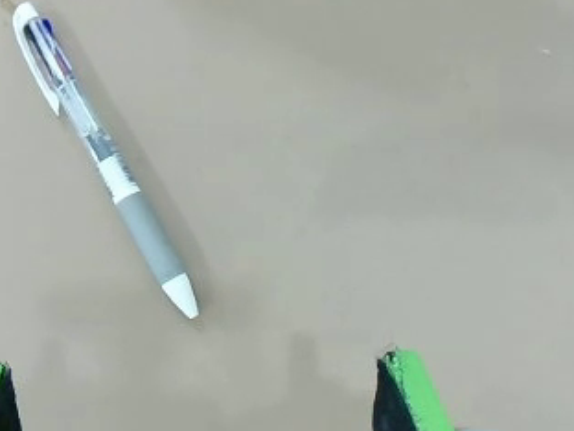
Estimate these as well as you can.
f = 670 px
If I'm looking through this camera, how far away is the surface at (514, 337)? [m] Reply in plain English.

In this image, the depth of the surface at (514, 337) is roughly 0.248 m.

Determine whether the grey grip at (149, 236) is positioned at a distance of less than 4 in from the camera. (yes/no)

No.

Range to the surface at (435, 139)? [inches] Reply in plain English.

From where the picture was taken, the surface at (435, 139) is about 9.9 in away.

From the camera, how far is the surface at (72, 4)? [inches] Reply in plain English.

From the viewpoint of this photo, the surface at (72, 4) is 10.0 in away.

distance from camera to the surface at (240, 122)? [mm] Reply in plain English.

Along the camera's viewing axis, the surface at (240, 122) is 251 mm out.

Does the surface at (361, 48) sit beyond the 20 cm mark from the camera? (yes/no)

Yes.

